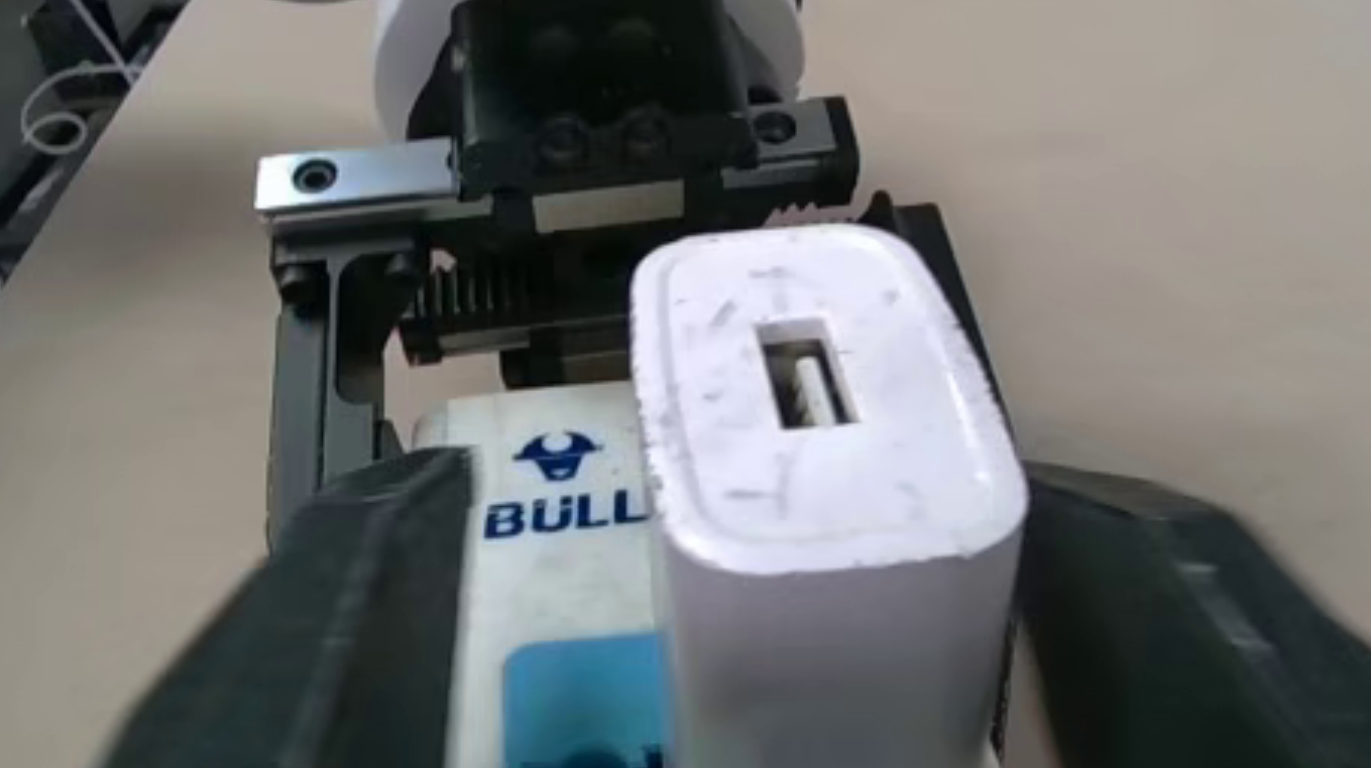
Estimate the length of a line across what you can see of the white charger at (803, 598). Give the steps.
Actual size: about 2.3 cm
Edge pixels: (664, 612), (1014, 578)
Apparent size = sqrt((1014 - 664)^2 + (612 - 578)^2) = 352 px
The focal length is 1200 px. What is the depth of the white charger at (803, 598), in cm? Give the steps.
Depth = focal length * actual size / apparent size = 1200 * 2.3 / 352 = 7.8 cm
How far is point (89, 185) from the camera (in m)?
0.326
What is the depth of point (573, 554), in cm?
12.7
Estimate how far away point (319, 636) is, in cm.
7.1
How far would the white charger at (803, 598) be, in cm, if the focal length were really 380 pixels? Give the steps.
Depth = focal length * actual size / apparent size = 380 * 2.3 / 352 = 2.5 cm
